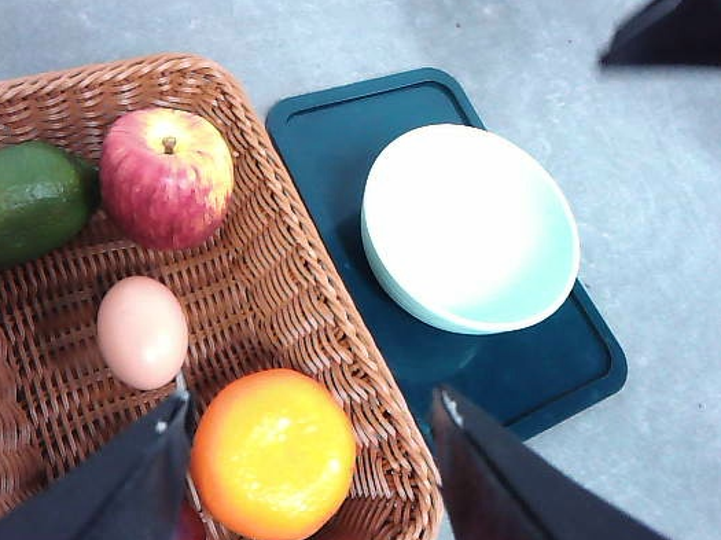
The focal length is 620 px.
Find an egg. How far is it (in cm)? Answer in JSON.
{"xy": [140, 319], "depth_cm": 30.8}
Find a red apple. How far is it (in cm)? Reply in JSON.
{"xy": [168, 165], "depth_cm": 31.2}
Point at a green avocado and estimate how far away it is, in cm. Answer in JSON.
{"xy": [13, 204], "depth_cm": 30.3}
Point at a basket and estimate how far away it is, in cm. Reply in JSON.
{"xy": [18, 399], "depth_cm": 31.8}
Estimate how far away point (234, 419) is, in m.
0.284
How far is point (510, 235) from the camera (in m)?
0.421
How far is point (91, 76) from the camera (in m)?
0.344
